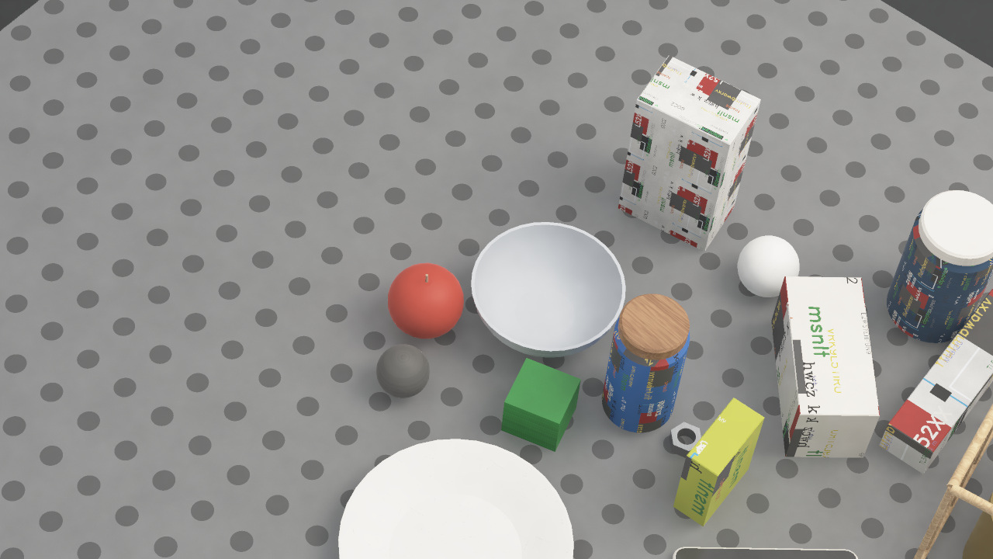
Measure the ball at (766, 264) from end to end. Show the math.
Real span: about 5.5 cm
Edge pixels: (746, 286), (788, 243)
Apparent span = sqrt((788 - 746)^2 + (286 - 243)^2) = 60 px
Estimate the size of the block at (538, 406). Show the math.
Real span: about 6.7 cm
Edge pixels: (526, 439), (554, 368)
Apparent span = sqrt((554 - 526)^2 + (439 - 368)^2) = 76 px
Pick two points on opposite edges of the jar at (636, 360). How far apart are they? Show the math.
Real span: about 6.3 cm
Edge pixels: (610, 354), (682, 371)
Apparent span = sqrt((682 - 610)^2 + (371 - 354)^2) = 74 px
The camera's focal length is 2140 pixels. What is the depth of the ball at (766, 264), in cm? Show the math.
Depth = focal length * real span / apparent span = 2140 * 5.5 / 60 = 196.2 cm
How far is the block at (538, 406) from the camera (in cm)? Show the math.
Depth = focal length * real span / apparent span = 2140 * 6.7 / 76 = 188.7 cm
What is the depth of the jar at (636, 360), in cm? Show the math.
Depth = focal length * real span / apparent span = 2140 * 6.3 / 74 = 182.2 cm
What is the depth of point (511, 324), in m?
1.945
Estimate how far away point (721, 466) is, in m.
1.774
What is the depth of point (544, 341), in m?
1.936
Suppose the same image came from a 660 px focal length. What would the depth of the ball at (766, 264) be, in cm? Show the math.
Depth = focal length * real span / apparent span = 660 * 5.5 / 60 = 60.5 cm
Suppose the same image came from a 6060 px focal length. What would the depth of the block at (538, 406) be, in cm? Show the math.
Depth = focal length * real span / apparent span = 6060 * 6.7 / 76 = 534.2 cm
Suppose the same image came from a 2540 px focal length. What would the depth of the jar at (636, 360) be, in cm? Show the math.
Depth = focal length * real span / apparent span = 2540 * 6.3 / 74 = 216.2 cm
